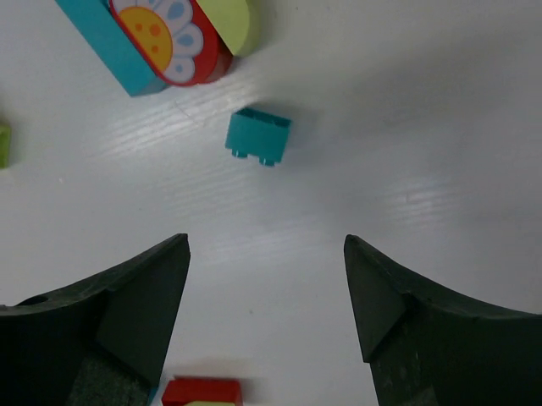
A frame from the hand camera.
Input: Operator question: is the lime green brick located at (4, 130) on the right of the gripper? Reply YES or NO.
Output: NO.
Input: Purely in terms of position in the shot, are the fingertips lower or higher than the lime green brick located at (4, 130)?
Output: Lower.
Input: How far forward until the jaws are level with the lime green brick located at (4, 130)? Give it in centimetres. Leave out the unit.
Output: 9.4
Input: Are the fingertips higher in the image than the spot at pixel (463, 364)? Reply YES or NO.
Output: YES.
